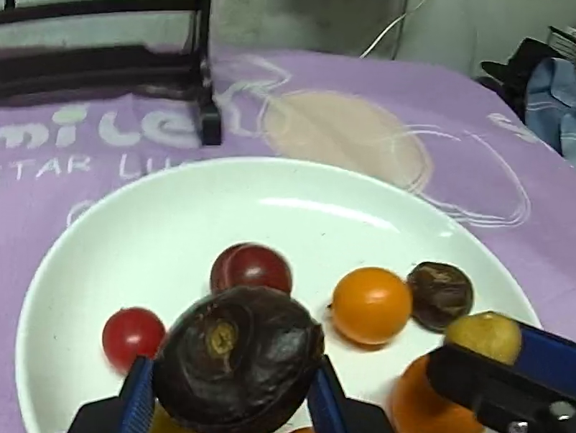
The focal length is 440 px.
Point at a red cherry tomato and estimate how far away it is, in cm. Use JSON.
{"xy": [131, 333], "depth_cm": 17.6}
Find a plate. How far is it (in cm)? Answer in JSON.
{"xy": [147, 245], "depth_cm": 24.0}
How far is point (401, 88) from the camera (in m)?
0.470
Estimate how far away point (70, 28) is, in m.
0.856
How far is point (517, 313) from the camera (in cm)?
20.4
